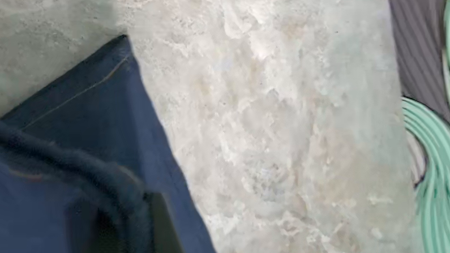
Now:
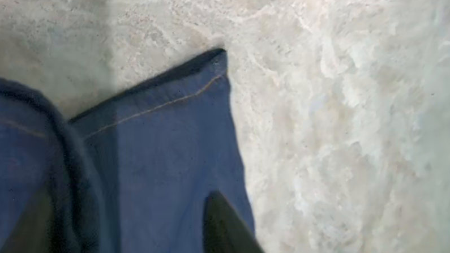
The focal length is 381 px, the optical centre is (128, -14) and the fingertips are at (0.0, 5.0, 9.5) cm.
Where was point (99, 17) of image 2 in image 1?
out of view
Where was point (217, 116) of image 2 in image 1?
[131, 96]
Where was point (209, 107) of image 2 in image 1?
[121, 89]
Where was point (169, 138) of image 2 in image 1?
[86, 126]
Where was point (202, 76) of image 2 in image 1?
[107, 63]
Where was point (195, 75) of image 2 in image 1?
[99, 64]
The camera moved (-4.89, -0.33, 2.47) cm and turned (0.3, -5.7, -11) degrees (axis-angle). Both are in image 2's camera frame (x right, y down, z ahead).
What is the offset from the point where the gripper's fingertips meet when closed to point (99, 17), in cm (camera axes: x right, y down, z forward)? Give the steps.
Match in image 1: out of view, so can't triangulate
Estimated depth ≈ 23.9 cm
Right of the camera = (x - centre x) × depth / focal length = (99 - 128) × 23.9 / 381 = -1.8 cm
Down from the camera = (y - centre y) × depth / focal length = (17 - (-14)) × 23.9 / 381 = 1.9 cm
From the fingertips = (right, down, depth) - fingertips = (-1.8, 1.9, 23.9) - (0.0, 5.0, 9.5) = (-1.8, -3.1, 14.4) cm
Between the fingers? no
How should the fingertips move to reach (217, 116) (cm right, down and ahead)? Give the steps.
Match in image 1: (131, 96)
Lens distortion: small
With the camera's turn undone = (131, 96) rotated by (-0.3, 5.7, 11) degrees = (147, 101)
Shift in x = 147 - 217 = -70 px
Pixels from centre = 147 - 128 = 19 px
Depth = (focal length × move right - pixels from centre × move ahead) / shift = (381 × (-4.89) - 19 × 2.47) / (-70) = (-1863.09 - 46.93) / (-70) = -1910.02 / (-70) = 27.3 cm
Right of the camera ≈ 6.4 cm
Down from the camera ≈ 8.7 cm
From the fingertips = (right, down, depth) - fingertips = (6.4, 8.7, 27.3) - (0.0, 5.0, 9.5) = (6.4, 3.7, 17.8) cm
Between the fingers? no
